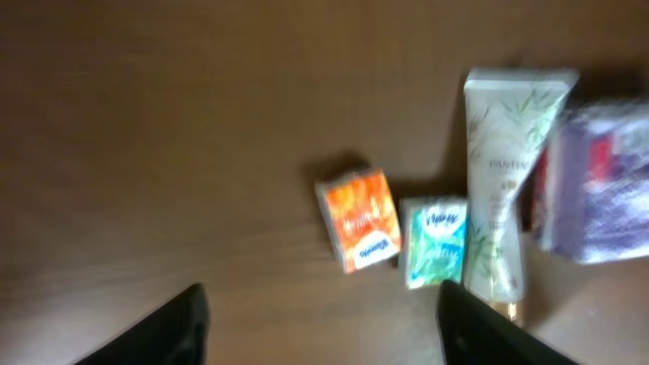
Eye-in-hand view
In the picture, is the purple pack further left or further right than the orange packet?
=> right
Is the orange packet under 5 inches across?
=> yes
